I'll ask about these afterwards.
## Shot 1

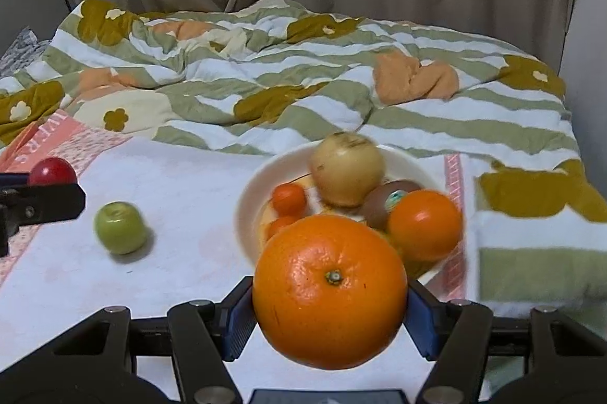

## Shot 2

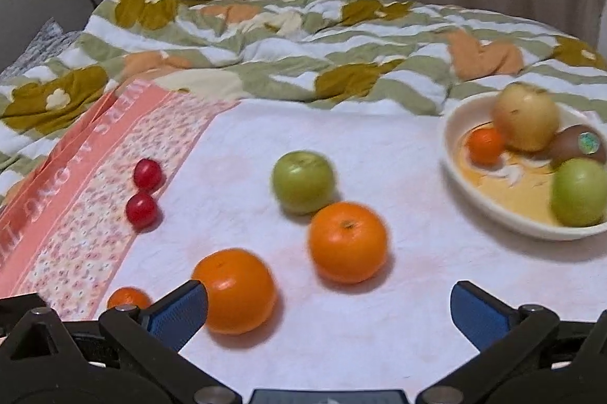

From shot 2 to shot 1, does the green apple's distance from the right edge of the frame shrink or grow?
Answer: grow
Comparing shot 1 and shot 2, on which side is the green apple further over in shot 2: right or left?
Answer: right
